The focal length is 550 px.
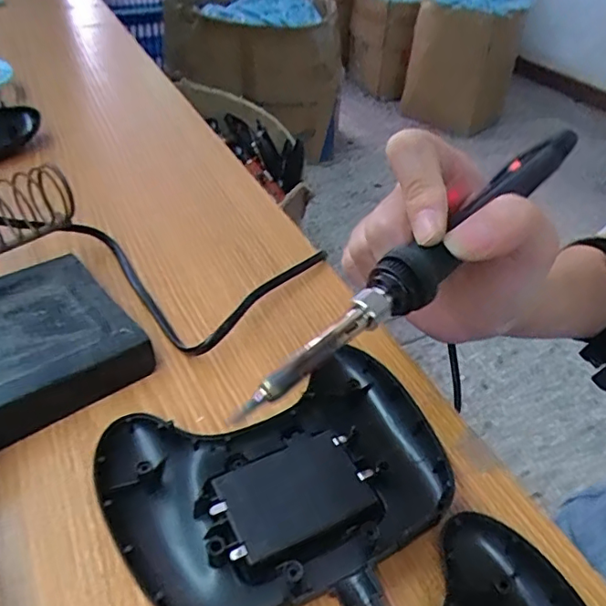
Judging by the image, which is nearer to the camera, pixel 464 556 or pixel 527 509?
pixel 464 556

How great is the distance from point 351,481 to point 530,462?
1.064 meters

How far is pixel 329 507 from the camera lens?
7.65 inches

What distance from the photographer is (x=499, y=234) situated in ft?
0.638

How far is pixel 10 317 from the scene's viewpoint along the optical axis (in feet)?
0.827

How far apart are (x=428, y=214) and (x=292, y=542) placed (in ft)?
0.404

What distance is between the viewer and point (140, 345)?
241 millimetres

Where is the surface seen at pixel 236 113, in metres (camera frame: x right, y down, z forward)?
(-0.129, -0.369, 1.063)

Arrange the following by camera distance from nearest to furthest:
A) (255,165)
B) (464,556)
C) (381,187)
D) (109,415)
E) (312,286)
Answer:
(464,556) → (109,415) → (312,286) → (255,165) → (381,187)

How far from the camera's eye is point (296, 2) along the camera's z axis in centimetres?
223.7

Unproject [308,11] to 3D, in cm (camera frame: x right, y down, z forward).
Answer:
(2.0, -119.0, 222.6)

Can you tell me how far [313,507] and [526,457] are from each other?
1080 mm

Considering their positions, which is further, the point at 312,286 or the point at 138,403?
the point at 312,286

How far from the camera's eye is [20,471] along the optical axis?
0.692 feet

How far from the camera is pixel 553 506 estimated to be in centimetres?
106.5

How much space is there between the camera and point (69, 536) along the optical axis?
19.2 cm

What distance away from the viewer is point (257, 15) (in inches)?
83.39

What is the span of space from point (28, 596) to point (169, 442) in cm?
6.5

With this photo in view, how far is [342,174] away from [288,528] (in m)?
2.021

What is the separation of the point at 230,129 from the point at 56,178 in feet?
2.566

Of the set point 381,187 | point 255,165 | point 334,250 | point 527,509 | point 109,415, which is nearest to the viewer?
point 527,509

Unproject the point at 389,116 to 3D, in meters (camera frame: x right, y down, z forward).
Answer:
(0.439, -0.950, 2.775)

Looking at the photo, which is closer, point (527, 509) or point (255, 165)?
point (527, 509)
